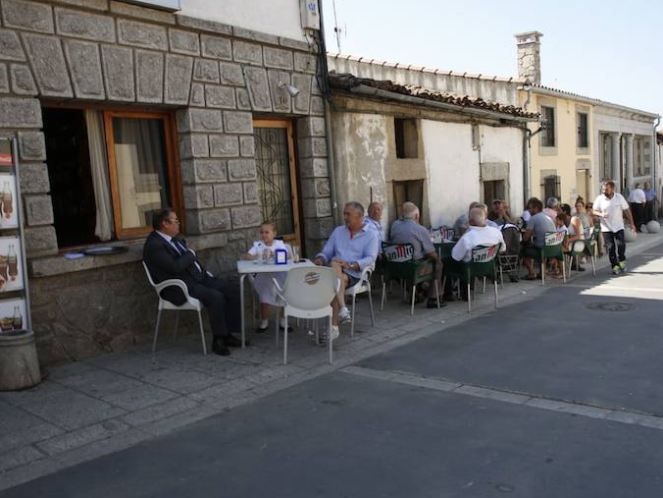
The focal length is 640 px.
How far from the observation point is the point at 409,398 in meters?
4.88

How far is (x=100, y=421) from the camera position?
15.1ft

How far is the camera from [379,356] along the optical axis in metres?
6.18

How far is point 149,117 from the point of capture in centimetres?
717

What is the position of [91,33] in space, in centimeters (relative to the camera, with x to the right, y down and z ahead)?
(-227, -204, 621)

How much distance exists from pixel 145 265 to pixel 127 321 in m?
0.73

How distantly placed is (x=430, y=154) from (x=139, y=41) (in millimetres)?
6187

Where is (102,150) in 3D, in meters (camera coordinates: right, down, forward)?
(-2.37, -1.01, 6.74)

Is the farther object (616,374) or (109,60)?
(109,60)

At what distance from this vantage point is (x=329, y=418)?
4.51m

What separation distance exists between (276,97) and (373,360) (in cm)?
387

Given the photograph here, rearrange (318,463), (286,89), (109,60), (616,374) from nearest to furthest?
(318,463)
(616,374)
(109,60)
(286,89)

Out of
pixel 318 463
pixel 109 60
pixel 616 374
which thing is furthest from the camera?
pixel 109 60

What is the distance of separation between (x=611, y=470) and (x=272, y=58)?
6.36 metres

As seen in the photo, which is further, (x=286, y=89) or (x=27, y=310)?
(x=286, y=89)

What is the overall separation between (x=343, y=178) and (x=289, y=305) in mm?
3773

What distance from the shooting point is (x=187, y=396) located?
5.12m

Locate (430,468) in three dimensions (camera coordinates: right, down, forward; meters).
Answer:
(0.57, 1.26, 3.63)

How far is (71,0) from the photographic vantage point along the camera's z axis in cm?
604

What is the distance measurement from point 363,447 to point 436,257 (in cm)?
468

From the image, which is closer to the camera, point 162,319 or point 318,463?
point 318,463

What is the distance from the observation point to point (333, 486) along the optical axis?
3.46m

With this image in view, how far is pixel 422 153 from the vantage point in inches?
446
